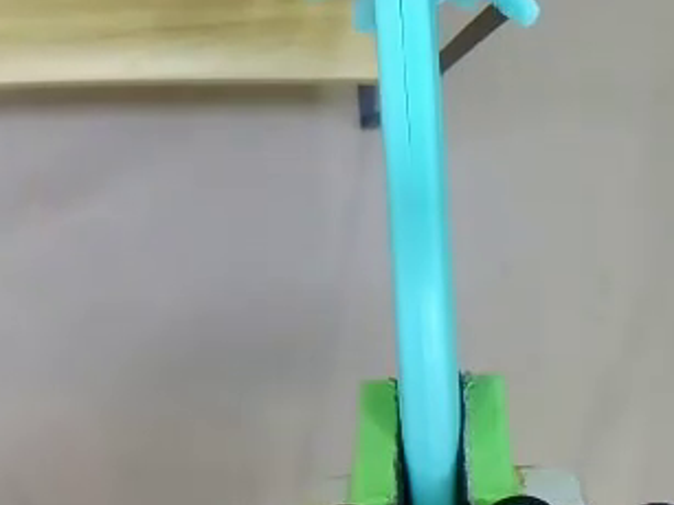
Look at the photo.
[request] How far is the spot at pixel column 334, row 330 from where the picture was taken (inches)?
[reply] 21.5 inches
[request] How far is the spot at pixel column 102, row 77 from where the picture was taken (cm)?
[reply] 36.5 centimetres
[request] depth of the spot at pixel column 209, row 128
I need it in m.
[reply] 0.533 metres
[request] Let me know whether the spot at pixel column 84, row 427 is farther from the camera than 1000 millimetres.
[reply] no
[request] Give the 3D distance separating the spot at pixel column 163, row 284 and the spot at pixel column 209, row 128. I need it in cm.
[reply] 11.0 centimetres
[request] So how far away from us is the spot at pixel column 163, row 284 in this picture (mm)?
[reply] 530 millimetres
